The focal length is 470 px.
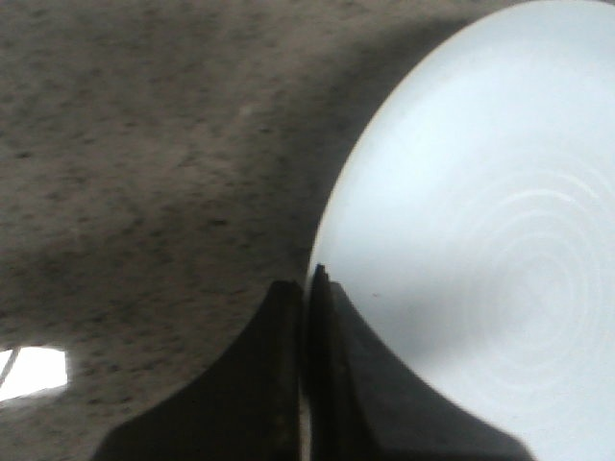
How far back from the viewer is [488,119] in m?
0.168

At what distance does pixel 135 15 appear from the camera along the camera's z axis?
6.07 inches

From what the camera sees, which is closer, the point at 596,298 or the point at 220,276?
the point at 220,276

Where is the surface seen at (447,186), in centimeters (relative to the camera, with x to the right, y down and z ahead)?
(4.8, -0.8, 16.5)

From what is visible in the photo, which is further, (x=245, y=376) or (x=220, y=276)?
(x=220, y=276)

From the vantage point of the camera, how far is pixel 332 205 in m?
0.150

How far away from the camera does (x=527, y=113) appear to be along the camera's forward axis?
172mm

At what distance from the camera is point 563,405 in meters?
0.186

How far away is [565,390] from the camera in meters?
0.186

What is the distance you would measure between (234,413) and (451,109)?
130mm

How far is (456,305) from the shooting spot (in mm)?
170

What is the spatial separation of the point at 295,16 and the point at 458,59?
60 mm

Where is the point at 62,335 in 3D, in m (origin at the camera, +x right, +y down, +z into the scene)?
(-0.075, 0.039, 0.146)

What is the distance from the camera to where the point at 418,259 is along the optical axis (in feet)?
0.534

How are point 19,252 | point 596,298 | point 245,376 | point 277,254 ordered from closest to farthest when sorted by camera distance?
point 245,376 → point 19,252 → point 277,254 → point 596,298

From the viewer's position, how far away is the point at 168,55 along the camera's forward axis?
0.516ft

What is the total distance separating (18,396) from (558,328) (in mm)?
189

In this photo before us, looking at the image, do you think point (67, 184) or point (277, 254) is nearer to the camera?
point (67, 184)

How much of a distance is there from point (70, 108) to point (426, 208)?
12.0cm

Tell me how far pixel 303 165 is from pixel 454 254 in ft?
0.205

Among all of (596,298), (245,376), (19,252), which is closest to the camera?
(245,376)

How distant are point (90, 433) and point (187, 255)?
0.202 feet

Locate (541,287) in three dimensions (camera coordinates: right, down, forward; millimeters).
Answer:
(89, 30, 181)
